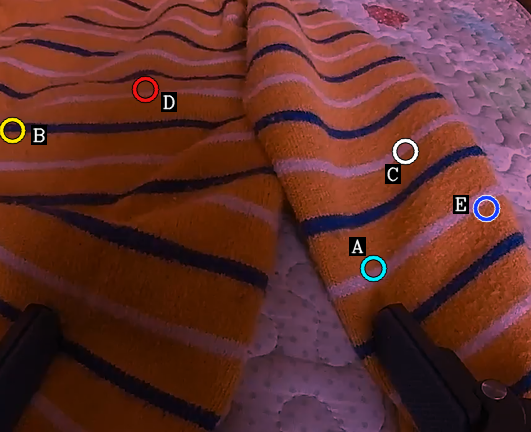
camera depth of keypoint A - 4.9 in
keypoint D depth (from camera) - 6.7 in
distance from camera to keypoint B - 5.7 in
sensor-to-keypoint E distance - 4.5 in
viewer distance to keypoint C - 5.5 in
